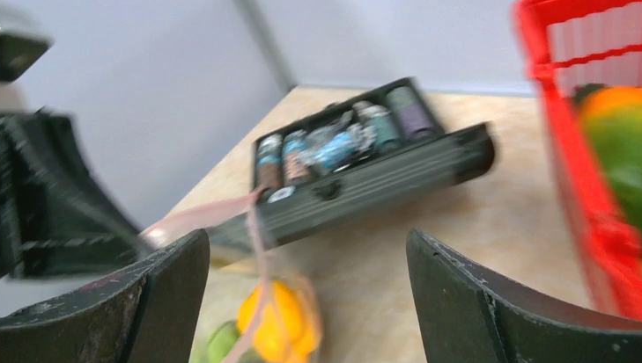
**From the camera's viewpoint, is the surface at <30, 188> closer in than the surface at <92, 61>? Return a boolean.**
True

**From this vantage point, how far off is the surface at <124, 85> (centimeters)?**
75.8 cm

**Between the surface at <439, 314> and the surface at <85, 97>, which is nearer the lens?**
The surface at <439, 314>

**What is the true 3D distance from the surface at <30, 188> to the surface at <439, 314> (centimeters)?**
23.7 cm

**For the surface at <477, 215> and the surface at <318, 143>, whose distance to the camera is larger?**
The surface at <318, 143>

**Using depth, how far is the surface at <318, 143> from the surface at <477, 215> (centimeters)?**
28.1 cm

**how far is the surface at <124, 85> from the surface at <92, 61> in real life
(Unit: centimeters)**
7.0 cm

